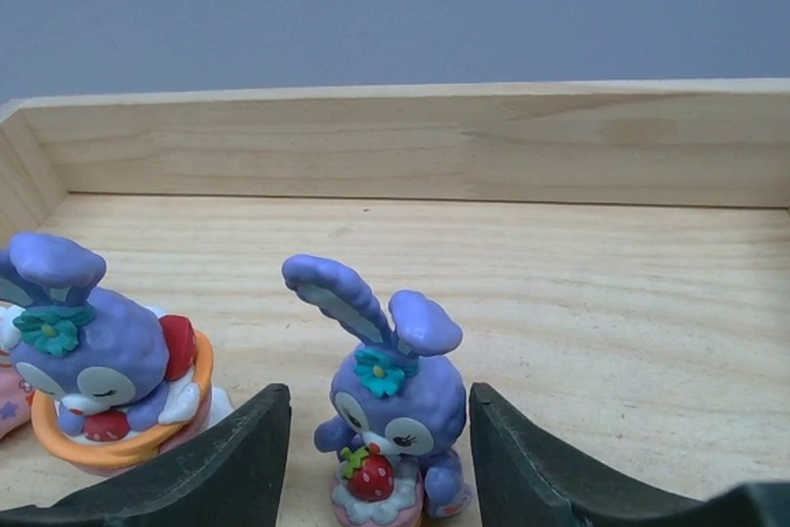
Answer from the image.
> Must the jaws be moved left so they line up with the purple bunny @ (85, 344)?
yes
